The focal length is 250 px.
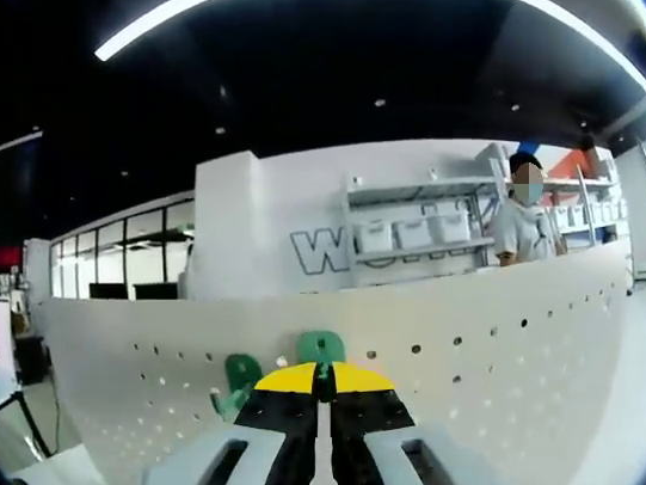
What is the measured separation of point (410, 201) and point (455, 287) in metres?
2.58

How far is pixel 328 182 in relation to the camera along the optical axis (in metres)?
2.74

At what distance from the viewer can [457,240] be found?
1861 mm

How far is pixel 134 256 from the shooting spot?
11.266ft

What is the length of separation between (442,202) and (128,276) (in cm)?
485.3

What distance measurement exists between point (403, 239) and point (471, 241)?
1.998 ft

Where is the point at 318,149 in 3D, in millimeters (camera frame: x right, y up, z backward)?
(-55, 1074, -2801)

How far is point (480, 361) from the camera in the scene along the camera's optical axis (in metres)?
0.12

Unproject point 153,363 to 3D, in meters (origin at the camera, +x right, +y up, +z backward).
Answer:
(-0.130, -0.092, -0.145)

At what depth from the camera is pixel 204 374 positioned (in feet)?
0.46

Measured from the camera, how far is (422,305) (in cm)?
13.0

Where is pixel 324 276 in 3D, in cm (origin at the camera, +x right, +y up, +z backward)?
(1.3, -35.3, -261.2)

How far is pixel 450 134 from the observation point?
2.52 metres

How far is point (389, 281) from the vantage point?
2478mm

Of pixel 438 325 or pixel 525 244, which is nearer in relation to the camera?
pixel 438 325

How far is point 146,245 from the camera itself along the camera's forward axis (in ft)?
11.26

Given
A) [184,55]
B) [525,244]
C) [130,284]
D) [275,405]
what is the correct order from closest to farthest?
1. [275,405]
2. [525,244]
3. [184,55]
4. [130,284]

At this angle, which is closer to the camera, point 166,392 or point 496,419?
point 496,419

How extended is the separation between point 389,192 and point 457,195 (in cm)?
88.9

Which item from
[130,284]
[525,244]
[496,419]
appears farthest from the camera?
[130,284]

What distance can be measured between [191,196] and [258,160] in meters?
1.34

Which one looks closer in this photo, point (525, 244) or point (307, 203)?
point (525, 244)

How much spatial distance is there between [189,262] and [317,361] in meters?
2.69
